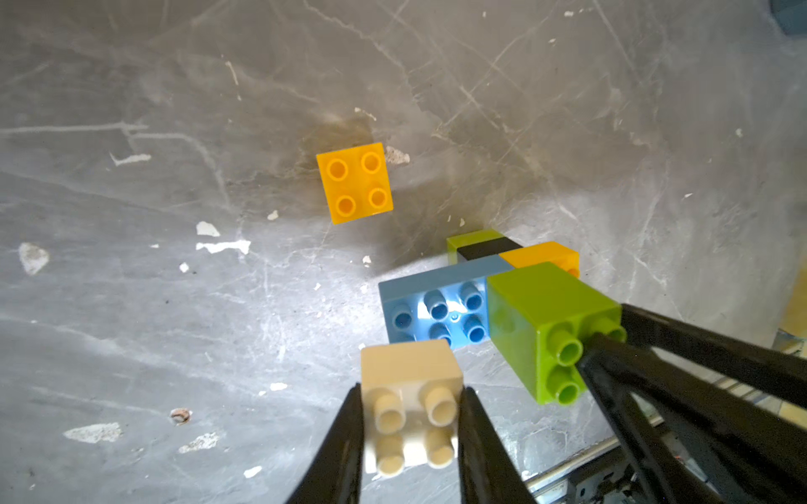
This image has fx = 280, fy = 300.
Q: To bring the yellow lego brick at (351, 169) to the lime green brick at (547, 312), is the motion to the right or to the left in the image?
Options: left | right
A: right
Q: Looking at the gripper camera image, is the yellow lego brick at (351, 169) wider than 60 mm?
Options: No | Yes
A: No
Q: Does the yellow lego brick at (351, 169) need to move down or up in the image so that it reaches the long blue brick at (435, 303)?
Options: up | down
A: down
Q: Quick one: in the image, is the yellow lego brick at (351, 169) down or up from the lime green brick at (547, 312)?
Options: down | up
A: up
